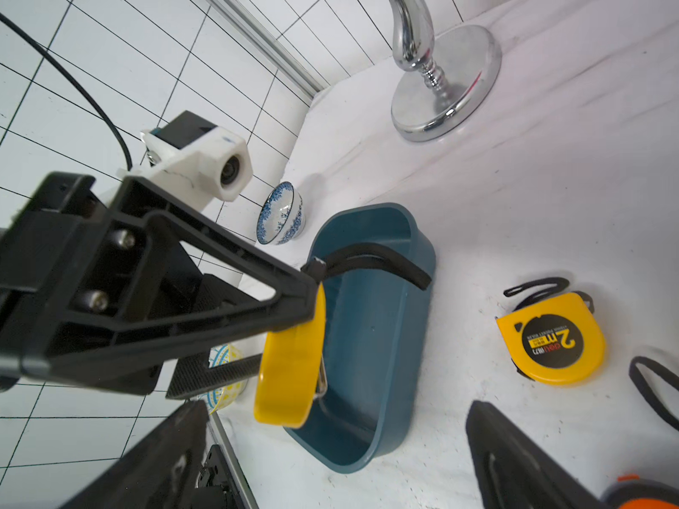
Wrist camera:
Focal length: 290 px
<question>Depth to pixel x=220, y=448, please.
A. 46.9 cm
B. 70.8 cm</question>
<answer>A</answer>
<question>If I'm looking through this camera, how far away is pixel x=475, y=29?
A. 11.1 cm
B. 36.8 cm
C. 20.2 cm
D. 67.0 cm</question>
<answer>B</answer>
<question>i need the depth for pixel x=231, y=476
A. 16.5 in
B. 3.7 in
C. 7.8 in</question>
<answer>A</answer>
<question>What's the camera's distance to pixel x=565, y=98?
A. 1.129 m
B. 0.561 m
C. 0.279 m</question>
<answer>C</answer>
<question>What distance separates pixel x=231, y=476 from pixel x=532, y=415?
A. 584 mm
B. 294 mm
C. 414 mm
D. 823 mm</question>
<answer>C</answer>
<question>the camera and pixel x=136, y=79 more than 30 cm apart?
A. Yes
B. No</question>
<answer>A</answer>
